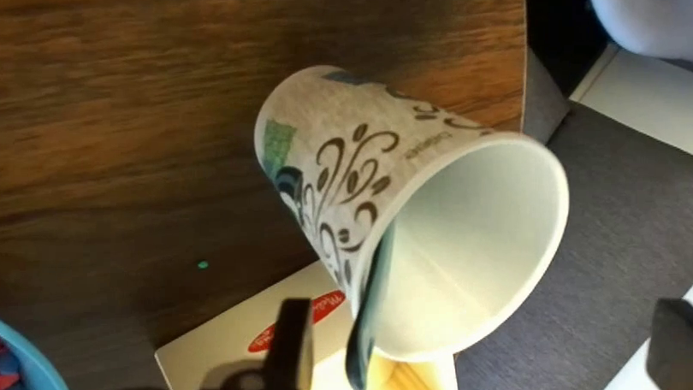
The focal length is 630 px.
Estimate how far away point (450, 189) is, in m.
0.25
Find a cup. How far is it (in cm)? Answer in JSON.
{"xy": [377, 161], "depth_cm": 19.7}
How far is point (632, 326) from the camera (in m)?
1.31
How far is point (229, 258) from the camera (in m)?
0.30
